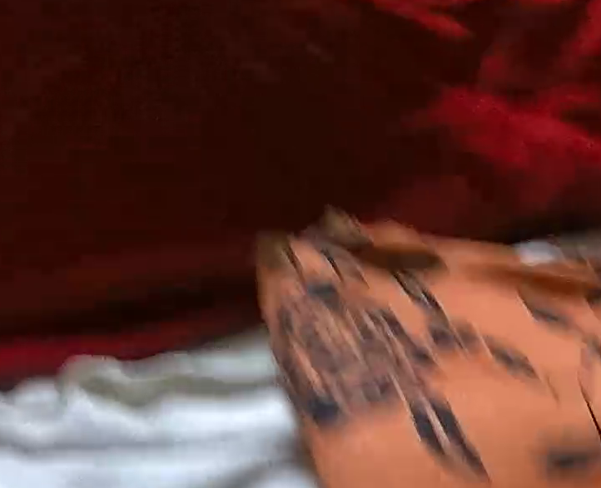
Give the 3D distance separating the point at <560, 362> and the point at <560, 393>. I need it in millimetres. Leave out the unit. 23
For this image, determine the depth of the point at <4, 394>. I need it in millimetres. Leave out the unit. 258
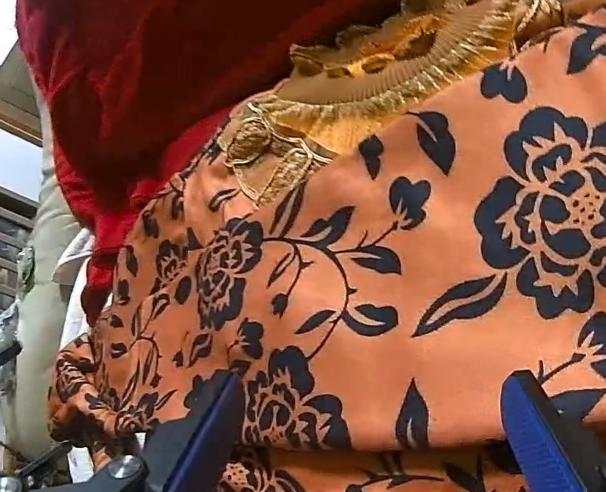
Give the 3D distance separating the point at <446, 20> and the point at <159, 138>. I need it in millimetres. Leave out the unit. 335
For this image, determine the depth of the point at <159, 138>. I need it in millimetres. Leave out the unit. 449
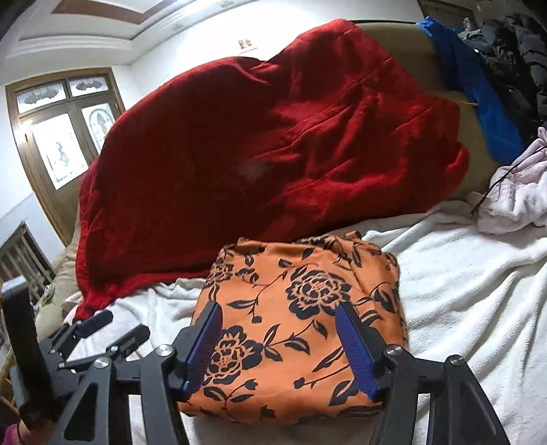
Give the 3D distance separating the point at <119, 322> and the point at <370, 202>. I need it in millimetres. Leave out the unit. 634
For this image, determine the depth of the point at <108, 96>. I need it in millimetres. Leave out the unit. 2698
